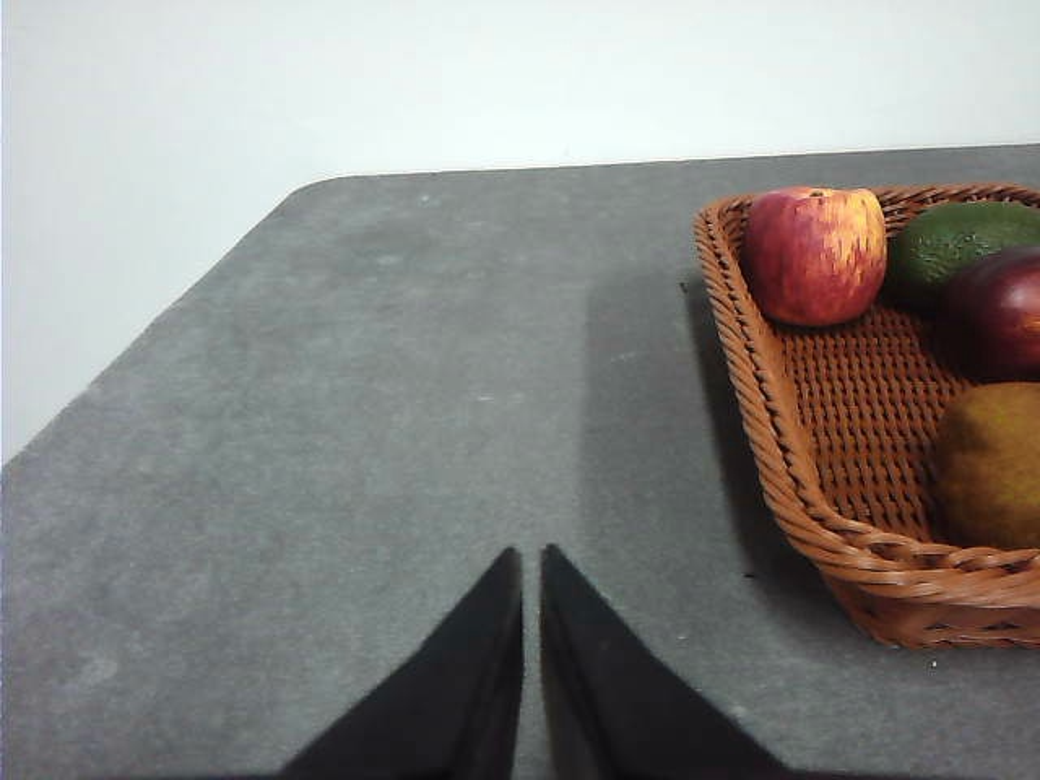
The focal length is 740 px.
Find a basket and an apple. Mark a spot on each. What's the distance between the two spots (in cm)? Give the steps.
Basket: at (842, 402), depth ≈ 33.6 cm
Apple: at (814, 255), depth ≈ 35.4 cm
Offset in the image plane ≈ 7.0 cm
Depth offset = 35.4 - 33.6 = 1.8 cm
Straight-line distance = √(offset in the image plane² + depth offset²) = √(7.0² + 1.8²) = 7.2 cm
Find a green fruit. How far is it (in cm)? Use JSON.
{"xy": [948, 236], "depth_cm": 36.6}
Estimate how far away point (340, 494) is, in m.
0.323
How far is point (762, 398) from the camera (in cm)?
25.5
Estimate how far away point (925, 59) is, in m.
0.638
